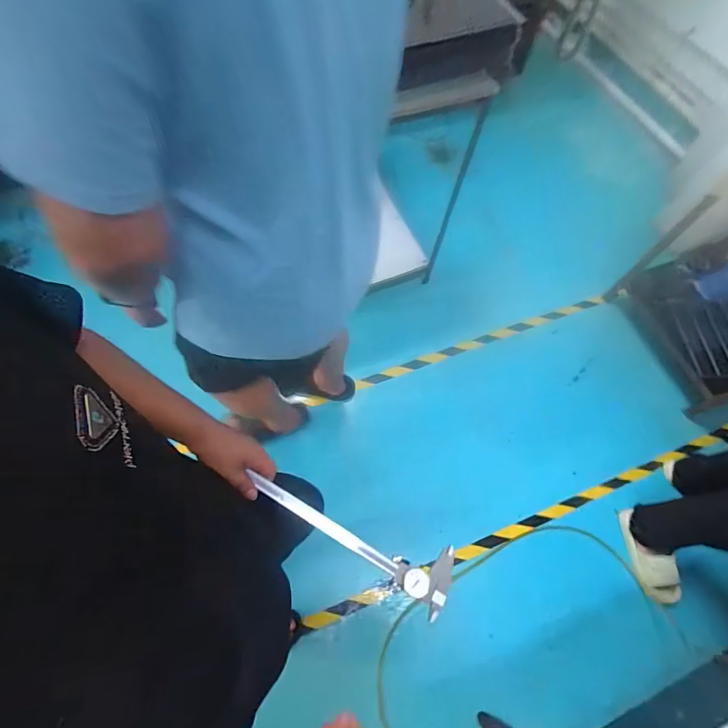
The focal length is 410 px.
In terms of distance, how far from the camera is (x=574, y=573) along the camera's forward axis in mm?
1241

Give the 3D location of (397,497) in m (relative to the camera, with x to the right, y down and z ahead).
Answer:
(0.109, 0.434, 1.321)

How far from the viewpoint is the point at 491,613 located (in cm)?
121.0

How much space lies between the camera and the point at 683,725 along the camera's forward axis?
28.46 inches

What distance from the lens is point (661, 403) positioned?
1.527 metres

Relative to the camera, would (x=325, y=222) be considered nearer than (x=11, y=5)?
No

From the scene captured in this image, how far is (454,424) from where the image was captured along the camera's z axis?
142.7cm

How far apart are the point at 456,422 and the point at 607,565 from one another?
0.622 m

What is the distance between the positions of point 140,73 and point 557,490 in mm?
1498

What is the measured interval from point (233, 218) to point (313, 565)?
1.050 metres

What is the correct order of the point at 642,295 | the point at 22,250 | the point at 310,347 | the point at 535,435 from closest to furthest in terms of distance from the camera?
the point at 22,250 < the point at 310,347 < the point at 535,435 < the point at 642,295

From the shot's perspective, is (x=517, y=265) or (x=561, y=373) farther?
(x=517, y=265)

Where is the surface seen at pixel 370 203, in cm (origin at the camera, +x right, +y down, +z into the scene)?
(0.7, -18.0, 45.5)

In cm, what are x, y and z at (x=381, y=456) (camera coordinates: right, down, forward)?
(6.2, 31.6, 139.7)

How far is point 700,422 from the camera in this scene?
1463 millimetres

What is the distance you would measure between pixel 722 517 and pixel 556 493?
42.0 centimetres

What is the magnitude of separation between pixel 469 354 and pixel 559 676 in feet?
3.182

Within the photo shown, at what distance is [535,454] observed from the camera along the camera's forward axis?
141.3 cm

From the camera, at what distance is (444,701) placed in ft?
3.689

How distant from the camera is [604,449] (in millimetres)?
1462

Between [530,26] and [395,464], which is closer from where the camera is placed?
[395,464]

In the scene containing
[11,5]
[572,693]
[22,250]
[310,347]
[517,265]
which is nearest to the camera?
[11,5]

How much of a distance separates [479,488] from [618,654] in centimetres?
54.7
